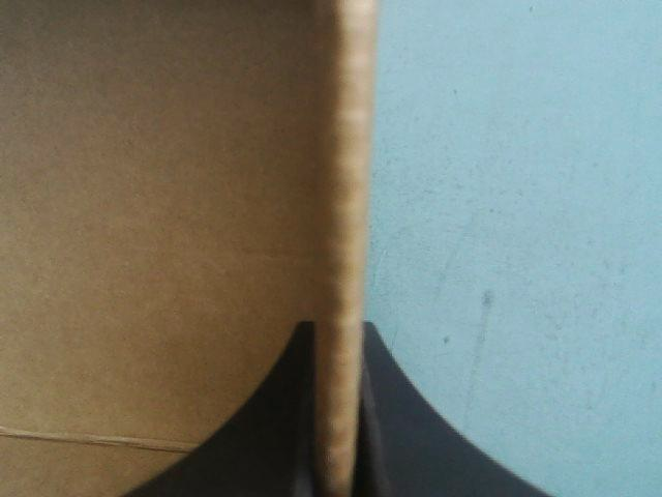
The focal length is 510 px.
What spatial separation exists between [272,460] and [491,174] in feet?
1.028

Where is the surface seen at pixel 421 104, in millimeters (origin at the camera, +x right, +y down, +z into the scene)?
(65, -85, 361)

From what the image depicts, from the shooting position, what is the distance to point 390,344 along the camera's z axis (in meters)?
0.325

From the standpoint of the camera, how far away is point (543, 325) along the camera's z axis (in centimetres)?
32.7

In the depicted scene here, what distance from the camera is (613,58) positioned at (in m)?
0.369

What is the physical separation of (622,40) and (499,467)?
39.6 cm

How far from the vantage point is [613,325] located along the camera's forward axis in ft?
1.073

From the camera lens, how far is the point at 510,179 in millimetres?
349

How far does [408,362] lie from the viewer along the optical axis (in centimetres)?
32.2

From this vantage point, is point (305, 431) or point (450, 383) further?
point (450, 383)

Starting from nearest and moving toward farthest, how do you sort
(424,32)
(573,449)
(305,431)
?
(305,431) → (573,449) → (424,32)

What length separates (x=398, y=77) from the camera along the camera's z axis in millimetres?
366

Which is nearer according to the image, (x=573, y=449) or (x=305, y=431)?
(x=305, y=431)

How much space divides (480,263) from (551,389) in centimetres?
8.7

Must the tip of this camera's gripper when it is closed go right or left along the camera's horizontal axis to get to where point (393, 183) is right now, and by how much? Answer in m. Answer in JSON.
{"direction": "right", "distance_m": 0.043}

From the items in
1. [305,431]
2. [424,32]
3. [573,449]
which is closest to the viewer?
[305,431]

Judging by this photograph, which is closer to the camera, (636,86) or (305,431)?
(305,431)

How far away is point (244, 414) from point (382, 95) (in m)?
0.312

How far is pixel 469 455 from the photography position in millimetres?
70

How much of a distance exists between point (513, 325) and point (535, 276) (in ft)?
0.116

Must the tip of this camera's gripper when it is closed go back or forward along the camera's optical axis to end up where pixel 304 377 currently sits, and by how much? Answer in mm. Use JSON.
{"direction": "back", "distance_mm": 31}

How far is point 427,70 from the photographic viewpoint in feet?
1.205

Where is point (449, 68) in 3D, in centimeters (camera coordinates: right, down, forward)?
(8.6, -11.1, 36.7)

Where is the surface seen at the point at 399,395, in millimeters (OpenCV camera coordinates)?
(12, 29, 88)

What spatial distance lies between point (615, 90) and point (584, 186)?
7.7 centimetres

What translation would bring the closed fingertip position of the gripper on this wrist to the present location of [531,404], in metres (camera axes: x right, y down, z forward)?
(0.123, 0.078, 0.194)

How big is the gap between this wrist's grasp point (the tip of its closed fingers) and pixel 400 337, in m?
0.212
